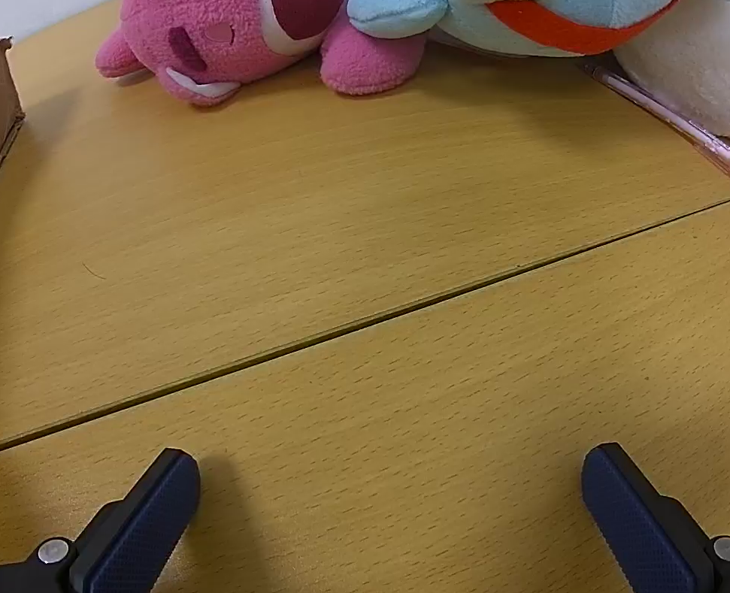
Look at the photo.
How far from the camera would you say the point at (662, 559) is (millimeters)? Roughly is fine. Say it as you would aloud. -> Sixty-one millimetres.
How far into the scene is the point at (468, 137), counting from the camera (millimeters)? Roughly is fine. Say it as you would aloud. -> Two hundred three millimetres.
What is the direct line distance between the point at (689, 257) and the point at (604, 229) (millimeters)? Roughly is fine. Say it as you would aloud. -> Thirty-nine millimetres.
